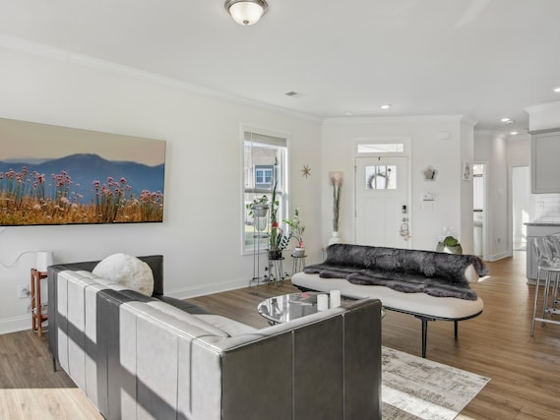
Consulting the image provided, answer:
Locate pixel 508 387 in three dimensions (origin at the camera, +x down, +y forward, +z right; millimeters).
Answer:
(1150, 2496, 1482)

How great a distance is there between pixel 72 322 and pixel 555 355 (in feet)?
11.5

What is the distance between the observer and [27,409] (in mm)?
2190

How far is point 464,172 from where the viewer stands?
21.8ft

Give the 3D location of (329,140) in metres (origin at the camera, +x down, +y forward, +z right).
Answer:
(-1.24, 6.78, 0.87)

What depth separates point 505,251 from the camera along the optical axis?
334 inches

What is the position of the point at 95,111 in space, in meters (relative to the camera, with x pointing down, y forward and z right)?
(-1.04, 4.00, -1.95)

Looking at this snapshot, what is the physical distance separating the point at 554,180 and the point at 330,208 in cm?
348

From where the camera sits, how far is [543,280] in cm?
572

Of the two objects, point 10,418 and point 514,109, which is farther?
point 514,109

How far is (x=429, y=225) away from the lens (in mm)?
6600

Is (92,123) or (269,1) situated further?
(92,123)

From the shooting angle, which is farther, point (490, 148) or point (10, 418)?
point (490, 148)

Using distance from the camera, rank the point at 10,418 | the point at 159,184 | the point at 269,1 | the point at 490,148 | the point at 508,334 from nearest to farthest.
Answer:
the point at 10,418, the point at 269,1, the point at 508,334, the point at 159,184, the point at 490,148

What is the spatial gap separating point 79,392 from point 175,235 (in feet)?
7.96

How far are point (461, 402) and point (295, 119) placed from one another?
485 cm

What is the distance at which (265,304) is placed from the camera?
10.00 ft

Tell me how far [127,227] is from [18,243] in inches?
41.0

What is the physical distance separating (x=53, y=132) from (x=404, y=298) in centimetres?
352

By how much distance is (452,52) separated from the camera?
151 inches

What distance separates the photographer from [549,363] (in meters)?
2.87

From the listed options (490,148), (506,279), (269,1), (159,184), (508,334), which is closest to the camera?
(269,1)

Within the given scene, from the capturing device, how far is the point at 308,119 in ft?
21.2
